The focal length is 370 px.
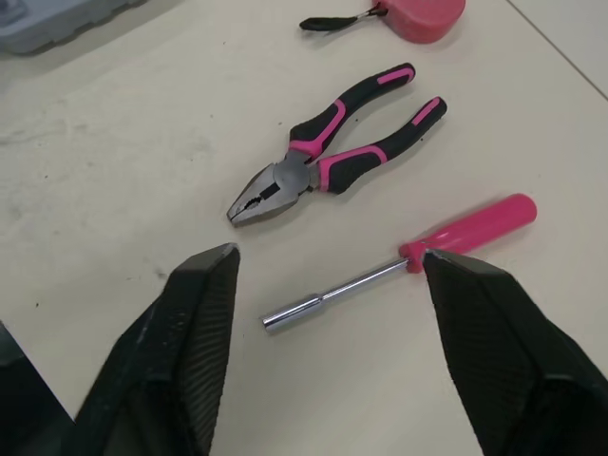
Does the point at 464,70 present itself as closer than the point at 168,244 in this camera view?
No

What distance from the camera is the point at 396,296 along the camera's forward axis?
21.5 cm

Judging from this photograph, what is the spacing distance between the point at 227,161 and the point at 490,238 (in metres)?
0.159

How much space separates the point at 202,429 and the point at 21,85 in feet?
0.789

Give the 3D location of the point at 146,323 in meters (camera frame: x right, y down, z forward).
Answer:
(-0.027, 0.016, 0.064)

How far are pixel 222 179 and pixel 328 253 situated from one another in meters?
0.075

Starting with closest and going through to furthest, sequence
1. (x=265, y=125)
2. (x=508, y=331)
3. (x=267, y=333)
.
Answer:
1. (x=508, y=331)
2. (x=267, y=333)
3. (x=265, y=125)

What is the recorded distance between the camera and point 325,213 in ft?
0.724

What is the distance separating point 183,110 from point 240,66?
0.154ft

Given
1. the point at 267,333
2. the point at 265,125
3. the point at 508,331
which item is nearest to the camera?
the point at 508,331

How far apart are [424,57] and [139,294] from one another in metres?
0.236

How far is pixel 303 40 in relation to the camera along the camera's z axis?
0.244m

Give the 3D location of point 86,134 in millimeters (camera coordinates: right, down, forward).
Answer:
(-126, -57, 215)

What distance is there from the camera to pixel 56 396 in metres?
0.186

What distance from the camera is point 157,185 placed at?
21.4 cm

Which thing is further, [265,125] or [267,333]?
[265,125]

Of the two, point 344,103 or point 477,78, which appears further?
point 477,78

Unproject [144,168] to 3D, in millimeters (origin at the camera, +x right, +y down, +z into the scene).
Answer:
(-92, -37, 215)

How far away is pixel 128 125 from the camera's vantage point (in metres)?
0.219

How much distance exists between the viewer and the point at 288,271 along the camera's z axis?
0.211 metres

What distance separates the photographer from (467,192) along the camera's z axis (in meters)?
0.234

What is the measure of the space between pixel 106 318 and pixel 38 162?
0.097 metres

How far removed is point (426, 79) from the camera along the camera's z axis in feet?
0.815
